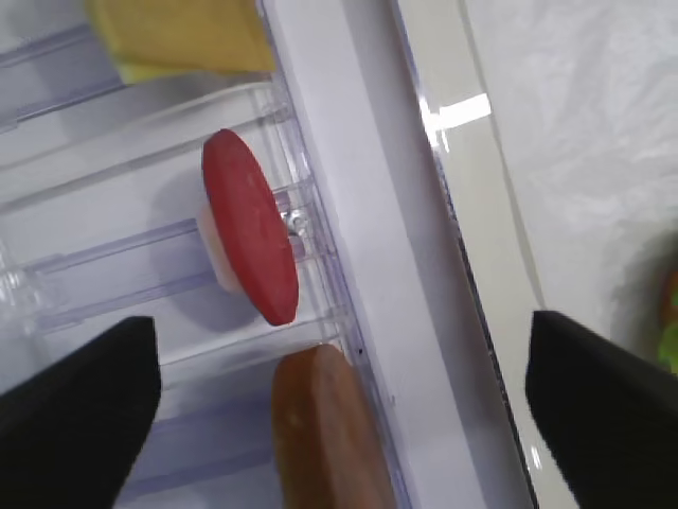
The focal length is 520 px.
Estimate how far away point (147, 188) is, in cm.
27.0
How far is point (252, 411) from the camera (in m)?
0.274
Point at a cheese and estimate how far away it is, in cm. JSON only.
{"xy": [175, 36], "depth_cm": 19.7}
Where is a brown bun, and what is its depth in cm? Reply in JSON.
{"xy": [323, 436], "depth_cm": 17.8}
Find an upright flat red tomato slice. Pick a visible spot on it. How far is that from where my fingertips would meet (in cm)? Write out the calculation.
Where the fingertips would meet: at (344, 350), depth ~ 12.1 cm
Upright flat red tomato slice: at (249, 241), depth ~ 19.1 cm
Ahead = object depth - fingertip depth = 19.1 - 12.1 = 7.0 cm
Right of the fingertips ~ -3.4 cm
Down from the fingertips ~ -2.4 cm
Total distance = sqrt(ahead**2 + right**2 + down**2) = sqrt(7.0**2 + (-3.4)**2 + (-2.4)**2) = 8.1 cm
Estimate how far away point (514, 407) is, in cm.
25.5
